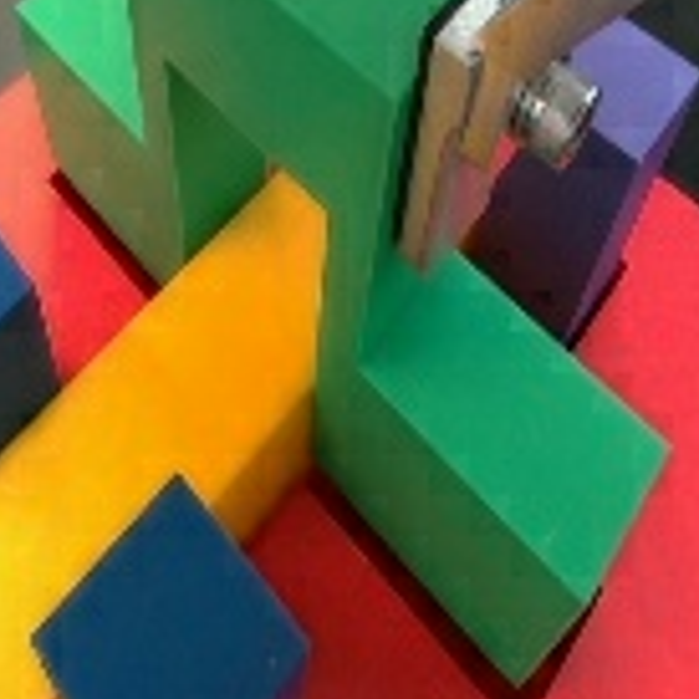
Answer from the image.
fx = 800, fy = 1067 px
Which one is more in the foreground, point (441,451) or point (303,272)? Of the two, point (441,451) and point (303,272), the one nearest the camera is point (441,451).
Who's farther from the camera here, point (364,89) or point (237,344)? For point (364,89) versus point (237,344), the deeper object is point (237,344).
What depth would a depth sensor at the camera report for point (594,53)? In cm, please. The estimated depth of point (594,53) from the camera is 18.6 cm.
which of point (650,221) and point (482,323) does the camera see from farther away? Seen from the camera, of point (650,221) and point (482,323) the further one is point (650,221).
